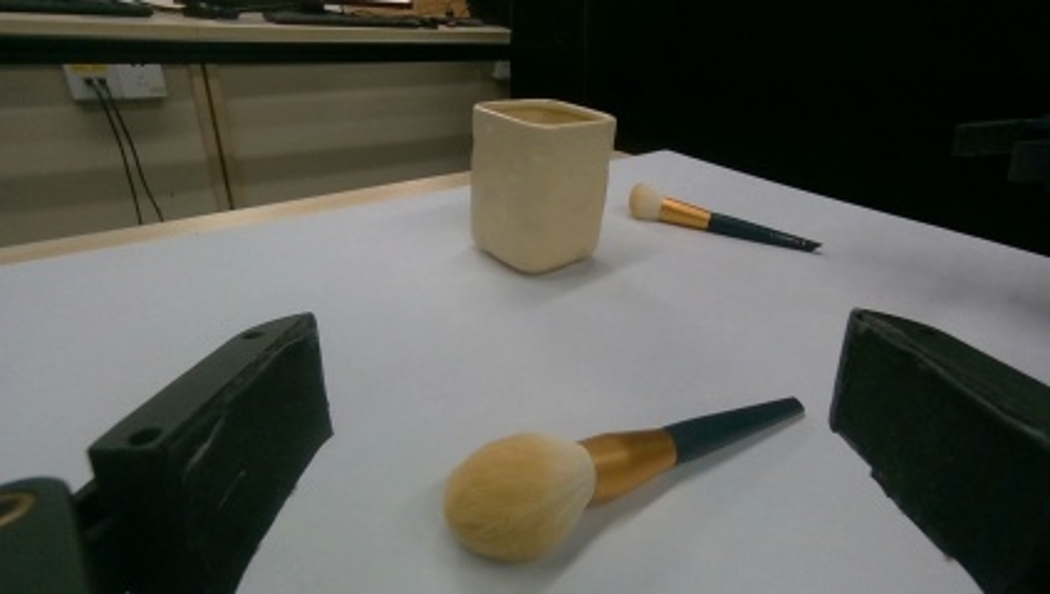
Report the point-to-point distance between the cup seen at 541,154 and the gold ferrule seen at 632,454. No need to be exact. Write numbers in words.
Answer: Eight inches.
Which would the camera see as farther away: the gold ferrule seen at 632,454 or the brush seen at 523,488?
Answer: The gold ferrule.
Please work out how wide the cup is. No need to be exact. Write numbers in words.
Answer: Four inches.
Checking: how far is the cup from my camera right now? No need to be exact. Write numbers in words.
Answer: Fourteen inches.
